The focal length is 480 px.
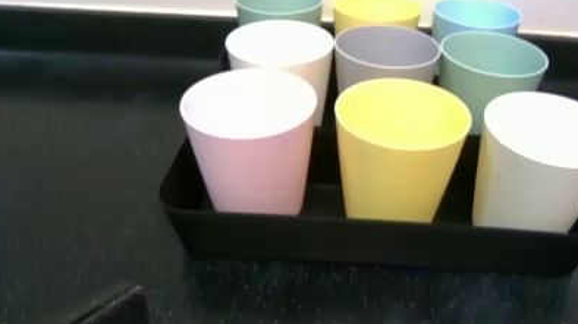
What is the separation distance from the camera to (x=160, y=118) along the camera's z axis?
427 mm

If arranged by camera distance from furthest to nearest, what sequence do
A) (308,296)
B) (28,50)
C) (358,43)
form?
(28,50)
(358,43)
(308,296)

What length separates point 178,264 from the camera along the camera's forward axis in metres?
0.295

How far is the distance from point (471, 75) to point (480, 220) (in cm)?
9.8

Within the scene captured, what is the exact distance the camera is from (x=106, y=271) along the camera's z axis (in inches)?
11.53

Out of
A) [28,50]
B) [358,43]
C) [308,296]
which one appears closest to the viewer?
[308,296]

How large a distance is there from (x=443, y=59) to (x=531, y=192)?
12.6cm

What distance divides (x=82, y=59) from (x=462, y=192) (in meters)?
0.402

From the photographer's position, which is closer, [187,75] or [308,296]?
[308,296]

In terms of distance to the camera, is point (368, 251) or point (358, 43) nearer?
point (368, 251)

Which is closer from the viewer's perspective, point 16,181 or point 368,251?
point 368,251

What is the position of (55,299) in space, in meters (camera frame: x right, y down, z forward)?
(-0.128, 0.076, 0.277)

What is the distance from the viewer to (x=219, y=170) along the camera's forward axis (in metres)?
0.265

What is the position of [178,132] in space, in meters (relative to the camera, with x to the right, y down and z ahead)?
(-0.090, -0.024, 0.409)

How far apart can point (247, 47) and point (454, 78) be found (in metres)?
0.147

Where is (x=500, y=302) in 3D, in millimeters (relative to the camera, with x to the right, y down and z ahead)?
(123, 81, 259)

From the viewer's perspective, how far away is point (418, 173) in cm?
24.4

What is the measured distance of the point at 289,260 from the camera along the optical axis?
287mm

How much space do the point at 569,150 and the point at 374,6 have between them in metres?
0.225

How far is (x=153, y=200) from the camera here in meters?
0.342

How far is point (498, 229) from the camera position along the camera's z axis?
24.8cm

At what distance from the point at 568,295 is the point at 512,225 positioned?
5.8 centimetres

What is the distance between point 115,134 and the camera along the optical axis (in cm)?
41.0
